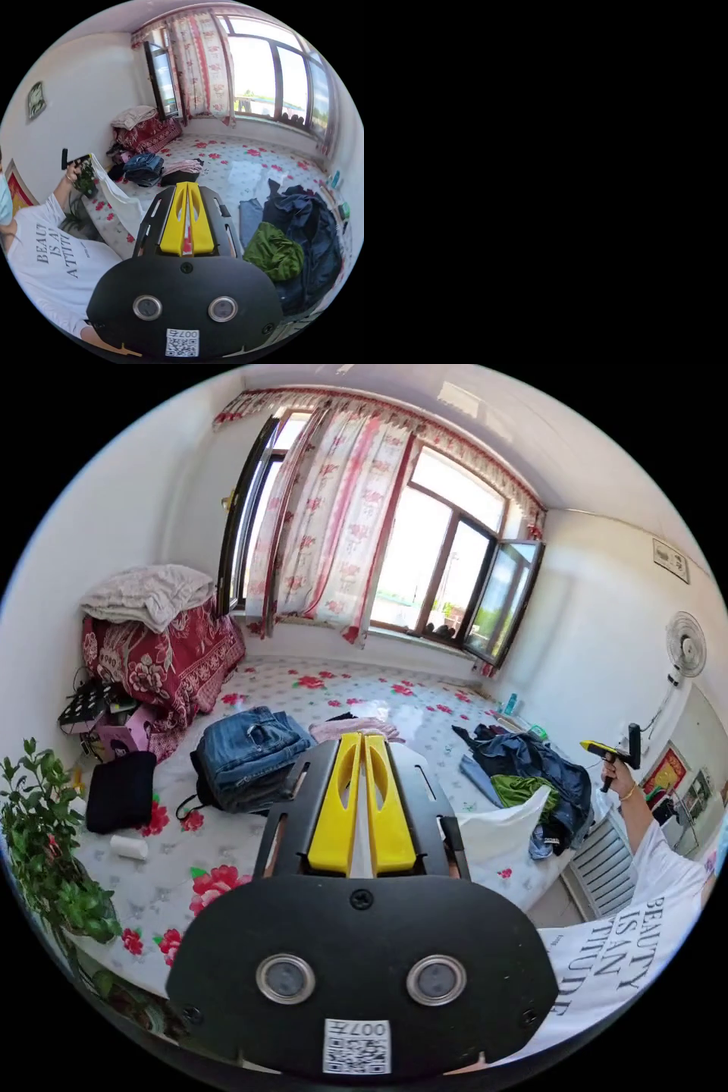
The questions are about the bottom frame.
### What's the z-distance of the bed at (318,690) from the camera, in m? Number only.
1.457

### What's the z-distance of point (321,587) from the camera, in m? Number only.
1.503

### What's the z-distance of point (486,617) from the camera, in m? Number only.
2.116

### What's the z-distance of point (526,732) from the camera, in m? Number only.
1.797

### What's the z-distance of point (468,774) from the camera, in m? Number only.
1.066

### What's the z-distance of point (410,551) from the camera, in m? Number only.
1.607

